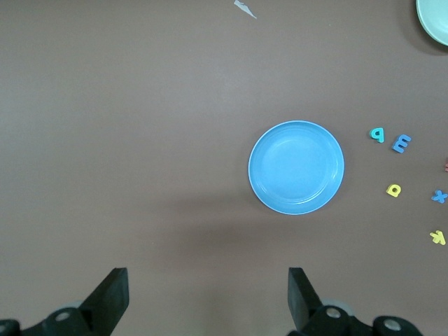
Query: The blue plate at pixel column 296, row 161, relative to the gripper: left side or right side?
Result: Right
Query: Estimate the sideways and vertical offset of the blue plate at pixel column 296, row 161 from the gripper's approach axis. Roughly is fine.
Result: Right 16 centimetres / up 5 centimetres
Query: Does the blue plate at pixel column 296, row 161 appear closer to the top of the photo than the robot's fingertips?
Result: Yes
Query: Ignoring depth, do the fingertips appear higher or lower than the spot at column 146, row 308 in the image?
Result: Higher
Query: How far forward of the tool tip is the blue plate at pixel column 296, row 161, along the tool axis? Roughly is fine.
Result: About 42 centimetres
